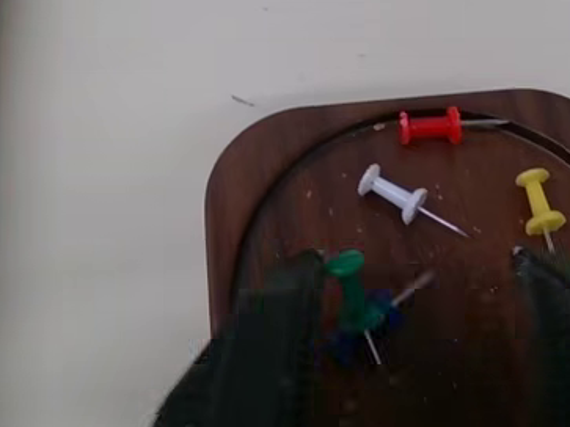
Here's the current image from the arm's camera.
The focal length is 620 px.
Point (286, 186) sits 0.13 m from the camera.
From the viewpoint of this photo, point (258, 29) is 0.16 m away.
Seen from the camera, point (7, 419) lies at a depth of 0.12 m.
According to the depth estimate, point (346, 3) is 0.17 m from the camera.
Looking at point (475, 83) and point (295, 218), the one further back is point (475, 83).
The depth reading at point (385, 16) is 0.17 m.
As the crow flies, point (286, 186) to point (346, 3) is 0.06 m.
